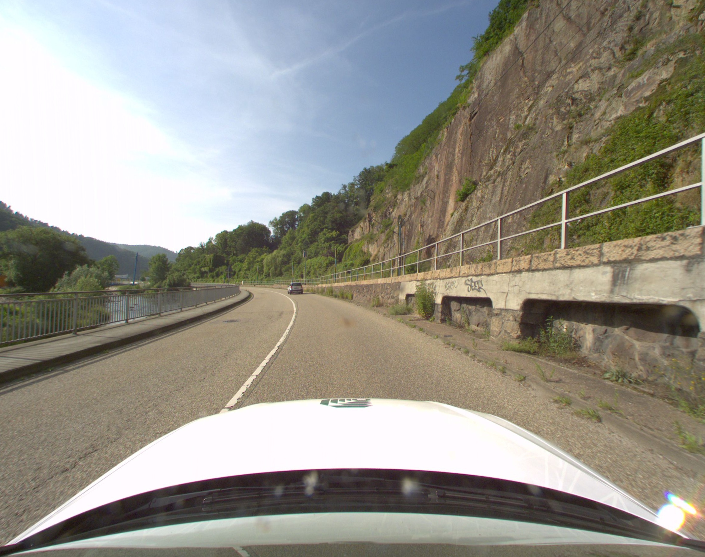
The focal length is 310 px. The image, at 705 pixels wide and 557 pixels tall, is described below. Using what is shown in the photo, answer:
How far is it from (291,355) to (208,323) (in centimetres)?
788

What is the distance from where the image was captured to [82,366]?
6.11m

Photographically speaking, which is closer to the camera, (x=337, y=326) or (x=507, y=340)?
(x=507, y=340)

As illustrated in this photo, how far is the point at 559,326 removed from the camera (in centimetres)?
605

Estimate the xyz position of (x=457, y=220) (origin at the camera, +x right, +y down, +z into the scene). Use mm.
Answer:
(9812, -5376, 29208)

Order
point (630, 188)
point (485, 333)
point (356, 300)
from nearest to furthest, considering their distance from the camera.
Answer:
point (485, 333) → point (630, 188) → point (356, 300)

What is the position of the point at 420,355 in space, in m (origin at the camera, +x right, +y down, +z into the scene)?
(1.43, 1.59, 6.50)

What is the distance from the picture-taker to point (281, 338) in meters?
8.74

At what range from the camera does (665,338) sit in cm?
427

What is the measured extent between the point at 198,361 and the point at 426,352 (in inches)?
189

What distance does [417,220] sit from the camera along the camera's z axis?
39.1 meters

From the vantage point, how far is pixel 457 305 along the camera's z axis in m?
9.85

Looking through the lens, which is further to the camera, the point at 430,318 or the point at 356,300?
the point at 356,300

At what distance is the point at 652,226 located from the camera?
1097 centimetres

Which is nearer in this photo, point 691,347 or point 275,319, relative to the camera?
point 691,347

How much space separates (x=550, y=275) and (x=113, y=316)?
41.1ft

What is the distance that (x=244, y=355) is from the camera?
6.81 metres

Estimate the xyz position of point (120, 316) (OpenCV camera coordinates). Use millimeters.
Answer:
(-8166, 1314, 10484)

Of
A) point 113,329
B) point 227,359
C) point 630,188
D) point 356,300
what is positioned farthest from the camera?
point 356,300

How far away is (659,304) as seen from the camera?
149 inches

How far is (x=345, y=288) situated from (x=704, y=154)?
2487cm

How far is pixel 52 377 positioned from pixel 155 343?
10.7 feet

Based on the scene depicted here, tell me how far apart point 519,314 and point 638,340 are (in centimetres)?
192
